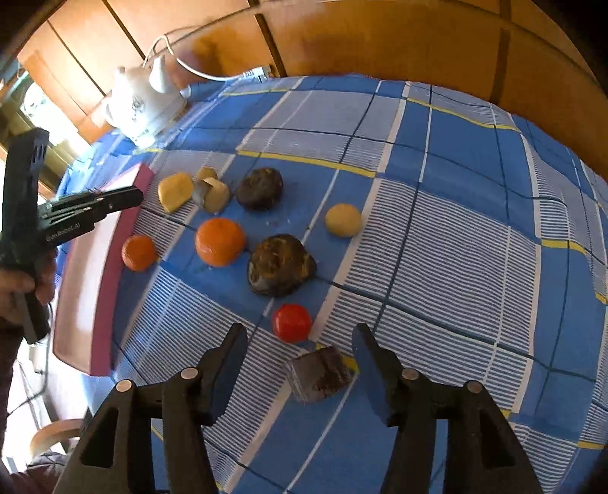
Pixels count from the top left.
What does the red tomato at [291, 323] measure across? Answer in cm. About 2.7 centimetres across.
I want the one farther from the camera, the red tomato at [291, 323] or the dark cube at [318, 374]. The red tomato, it's more distant.
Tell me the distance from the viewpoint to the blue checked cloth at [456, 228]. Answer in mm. About 156 millimetres.
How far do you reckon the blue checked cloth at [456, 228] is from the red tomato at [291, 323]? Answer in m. It comes to 0.148 metres.
